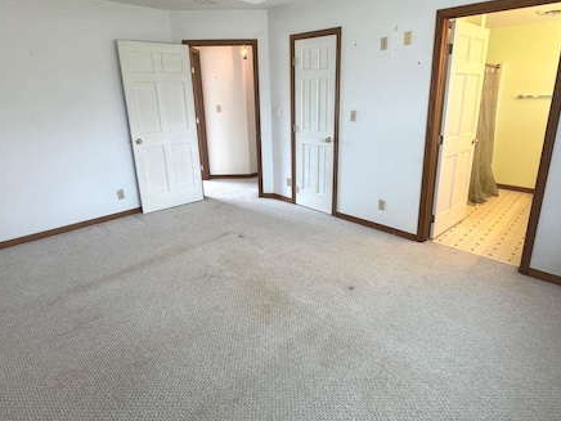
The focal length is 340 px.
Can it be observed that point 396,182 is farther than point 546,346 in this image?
Yes

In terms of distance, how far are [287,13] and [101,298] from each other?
129 inches

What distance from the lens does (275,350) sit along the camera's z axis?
1.95 metres

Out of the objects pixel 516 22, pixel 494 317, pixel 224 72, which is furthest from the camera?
pixel 224 72

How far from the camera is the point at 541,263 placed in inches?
97.4

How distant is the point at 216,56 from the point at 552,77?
461 cm

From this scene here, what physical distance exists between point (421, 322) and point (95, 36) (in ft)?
12.7

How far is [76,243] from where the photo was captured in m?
3.33

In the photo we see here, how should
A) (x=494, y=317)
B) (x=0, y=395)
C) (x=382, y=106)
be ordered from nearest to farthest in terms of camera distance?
(x=0, y=395) < (x=494, y=317) < (x=382, y=106)

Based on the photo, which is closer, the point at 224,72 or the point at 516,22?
the point at 516,22

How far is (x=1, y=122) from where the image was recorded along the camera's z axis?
3054 millimetres

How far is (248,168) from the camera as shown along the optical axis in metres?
5.73

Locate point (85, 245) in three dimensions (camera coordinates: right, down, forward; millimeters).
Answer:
(-1829, 305, 3299)

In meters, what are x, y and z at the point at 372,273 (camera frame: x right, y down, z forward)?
(0.73, 0.48, 2.66)

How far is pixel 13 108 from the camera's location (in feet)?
10.1

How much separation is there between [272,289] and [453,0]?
8.43ft

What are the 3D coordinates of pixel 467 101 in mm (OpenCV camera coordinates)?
(1782, -1048, 3030)

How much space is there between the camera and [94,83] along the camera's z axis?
3449 mm

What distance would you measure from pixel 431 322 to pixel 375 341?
42 centimetres

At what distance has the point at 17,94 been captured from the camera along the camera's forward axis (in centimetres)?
307

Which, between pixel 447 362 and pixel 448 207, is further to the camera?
pixel 448 207

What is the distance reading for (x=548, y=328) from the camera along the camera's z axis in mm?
2004

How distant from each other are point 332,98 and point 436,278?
2.01m
